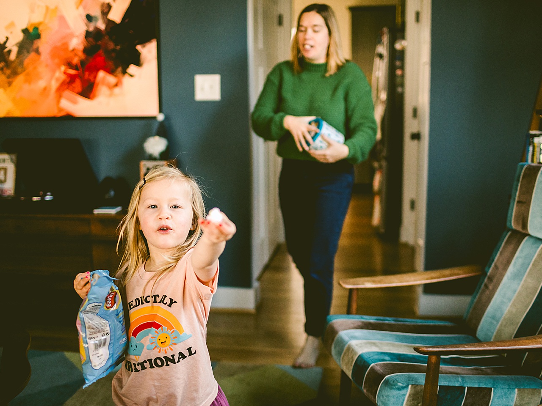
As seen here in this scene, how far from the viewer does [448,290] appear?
8.14 feet

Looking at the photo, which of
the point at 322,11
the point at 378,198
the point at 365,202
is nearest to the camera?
the point at 322,11

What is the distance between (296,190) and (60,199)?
1.42 meters

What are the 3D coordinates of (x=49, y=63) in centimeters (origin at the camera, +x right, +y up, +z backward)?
(-128, 81, -261)

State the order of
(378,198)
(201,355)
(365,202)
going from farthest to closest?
(365,202), (378,198), (201,355)

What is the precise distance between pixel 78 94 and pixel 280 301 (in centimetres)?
172

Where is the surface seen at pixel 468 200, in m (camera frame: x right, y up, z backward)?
(1.06, 0.01, -2.38)

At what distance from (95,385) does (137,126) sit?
142 centimetres

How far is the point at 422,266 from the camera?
8.13 feet

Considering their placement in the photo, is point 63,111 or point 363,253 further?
point 363,253

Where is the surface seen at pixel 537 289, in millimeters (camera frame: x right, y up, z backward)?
(837, -271, -1392)

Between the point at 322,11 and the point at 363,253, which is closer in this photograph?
the point at 322,11

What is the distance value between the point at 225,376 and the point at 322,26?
150cm

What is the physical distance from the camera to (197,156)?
8.45 ft

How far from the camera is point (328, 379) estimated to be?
1871mm

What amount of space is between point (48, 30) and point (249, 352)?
2110 mm

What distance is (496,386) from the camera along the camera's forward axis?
116 cm

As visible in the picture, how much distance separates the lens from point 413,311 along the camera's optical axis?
258 cm

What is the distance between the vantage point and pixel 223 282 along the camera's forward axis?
8.72 ft

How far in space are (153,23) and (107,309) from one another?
2019 mm

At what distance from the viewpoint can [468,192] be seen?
2374mm

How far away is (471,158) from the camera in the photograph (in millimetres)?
2352
